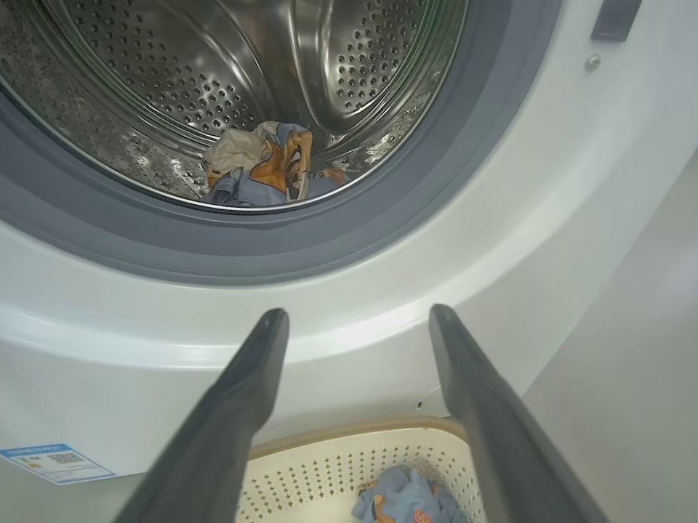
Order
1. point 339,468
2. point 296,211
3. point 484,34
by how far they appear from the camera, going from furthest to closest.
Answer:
point 339,468, point 296,211, point 484,34

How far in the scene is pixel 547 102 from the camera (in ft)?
0.632

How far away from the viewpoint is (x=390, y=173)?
0.804 feet

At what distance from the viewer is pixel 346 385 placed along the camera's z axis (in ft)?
1.126

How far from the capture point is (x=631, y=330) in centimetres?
56.7

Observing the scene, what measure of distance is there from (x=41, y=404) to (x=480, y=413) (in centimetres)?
34.6

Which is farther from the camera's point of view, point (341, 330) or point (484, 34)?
point (341, 330)

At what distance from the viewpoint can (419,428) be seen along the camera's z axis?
0.341m

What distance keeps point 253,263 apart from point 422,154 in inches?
5.25

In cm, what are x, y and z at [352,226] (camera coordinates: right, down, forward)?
(0.3, -2.3, 23.9)

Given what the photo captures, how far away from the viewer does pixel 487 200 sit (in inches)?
9.28

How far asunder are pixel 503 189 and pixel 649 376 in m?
0.502

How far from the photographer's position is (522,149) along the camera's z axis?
0.213m

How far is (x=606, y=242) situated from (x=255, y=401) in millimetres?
288

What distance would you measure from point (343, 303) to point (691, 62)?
261 millimetres

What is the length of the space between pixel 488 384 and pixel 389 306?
220 mm

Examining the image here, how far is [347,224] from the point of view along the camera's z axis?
24.2cm

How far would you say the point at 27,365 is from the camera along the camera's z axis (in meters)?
0.245

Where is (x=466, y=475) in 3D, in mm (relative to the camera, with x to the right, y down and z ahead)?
(116, 211, 344)

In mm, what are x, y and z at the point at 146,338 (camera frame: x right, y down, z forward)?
(-150, 58, 270)

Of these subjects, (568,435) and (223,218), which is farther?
(568,435)

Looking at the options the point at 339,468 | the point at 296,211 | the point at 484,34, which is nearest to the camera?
the point at 484,34

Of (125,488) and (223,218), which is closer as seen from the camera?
(223,218)
